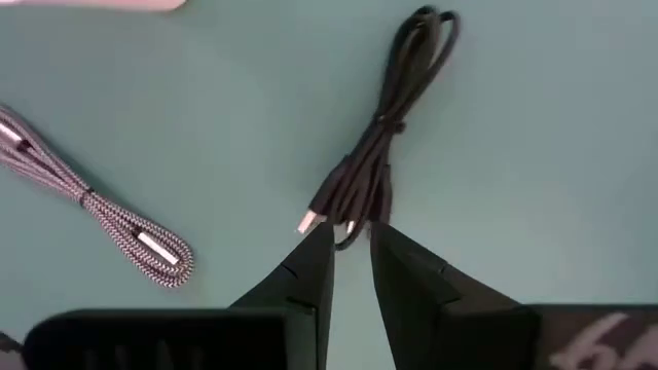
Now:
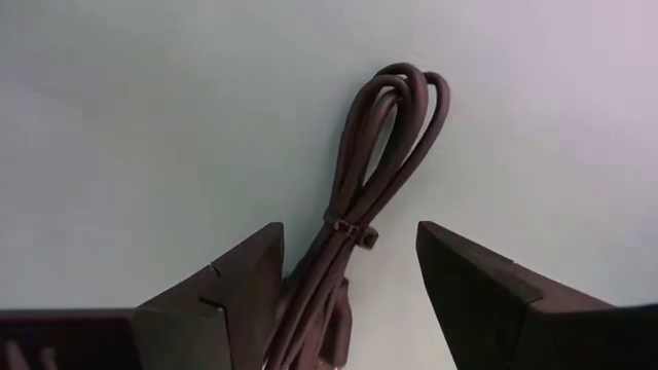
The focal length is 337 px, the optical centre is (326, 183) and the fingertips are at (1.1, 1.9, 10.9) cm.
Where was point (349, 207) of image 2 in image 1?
[388, 107]
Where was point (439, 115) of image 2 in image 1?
[453, 39]
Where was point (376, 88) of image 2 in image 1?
[410, 25]
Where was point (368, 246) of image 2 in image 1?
[400, 131]
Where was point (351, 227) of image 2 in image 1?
[388, 120]
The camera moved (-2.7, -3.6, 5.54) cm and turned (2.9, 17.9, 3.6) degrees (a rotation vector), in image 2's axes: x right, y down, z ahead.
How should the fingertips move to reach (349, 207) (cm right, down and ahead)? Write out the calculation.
Same point in image 1: (388, 107)
Lens distortion: small
Corrected for the turn = (388, 107) rotated by (-2.9, -17.9, -3.6) degrees = (277, 125)
Parallax in y = 125 - 207 = -82 px
Pixels from centre = 125 - 183 = -58 px
Depth = (focal length * move down - pixels from centre * move ahead) / parallax = (337 * (-3.6) - (-58) * 5.54) / (-82) = (-1213.2 - (-321.32)) / (-82) = -891.88 / (-82) = 10.9 cm
Right of the camera = (x - centre x) * depth / focal length = (349 - 326) * 10.9 / 337 = 0.7 cm
Down from the camera = (y - centre y) * depth / focal length = (207 - 183) * 10.9 / 337 = 0.8 cm
From the fingertips = (right, down, depth) - fingertips = (0.7, 0.8, 10.9) - (1.1, 1.9, 10.9) = (-0.4, -1.1, 0.0) cm
Between the fingers? maybe
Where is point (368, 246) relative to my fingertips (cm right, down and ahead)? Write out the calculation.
Same point in image 1: (400, 131)
Lens distortion: small
Corrected for the turn = (400, 131) rotated by (-2.9, -17.9, -3.6) degrees = (291, 148)
Parallax in y = 148 - 246 = -98 px
Pixels from centre = 148 - 183 = -35 px
Depth = (focal length * move down - pixels from centre * move ahead) / parallax = (337 * (-3.6) - (-35) * 5.54) / (-98) = (-1213.2 - (-193.9)) / (-98) = -1019.3 / (-98) = 10.4 cm
Right of the camera = (x - centre x) * depth / focal length = (368 - 326) * 10.4 / 337 = 1.3 cm
Down from the camera = (y - centre y) * depth / focal length = (246 - 183) * 10.4 / 337 = 1.9 cm
From the fingertips = (right, down, depth) - fingertips = (1.3, 1.9, 10.4) - (1.1, 1.9, 10.9) = (0.2, 0.0, -0.5) cm
Between the fingers? yes
